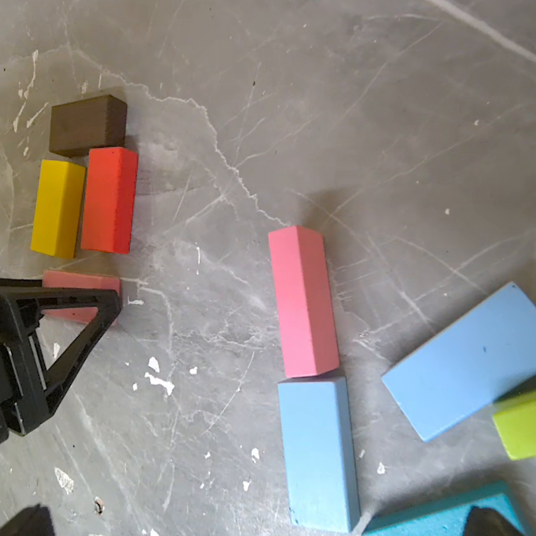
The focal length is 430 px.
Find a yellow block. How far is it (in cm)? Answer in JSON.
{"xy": [59, 195], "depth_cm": 28.8}
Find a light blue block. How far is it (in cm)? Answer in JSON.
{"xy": [500, 343], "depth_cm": 15.6}
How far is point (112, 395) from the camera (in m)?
0.278
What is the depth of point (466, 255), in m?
0.176
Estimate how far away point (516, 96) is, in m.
0.169
